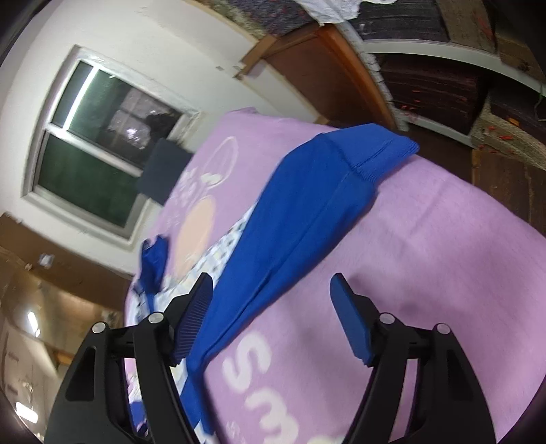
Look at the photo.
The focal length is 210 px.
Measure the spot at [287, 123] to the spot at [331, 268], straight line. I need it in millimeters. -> 208 mm
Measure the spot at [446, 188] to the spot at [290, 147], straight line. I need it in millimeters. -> 179 mm
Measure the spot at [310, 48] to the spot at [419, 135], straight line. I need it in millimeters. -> 656 mm
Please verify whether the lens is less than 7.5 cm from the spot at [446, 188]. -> no
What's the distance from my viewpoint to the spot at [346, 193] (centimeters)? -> 13.5 cm
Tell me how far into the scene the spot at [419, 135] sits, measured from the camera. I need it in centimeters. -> 77.1 cm
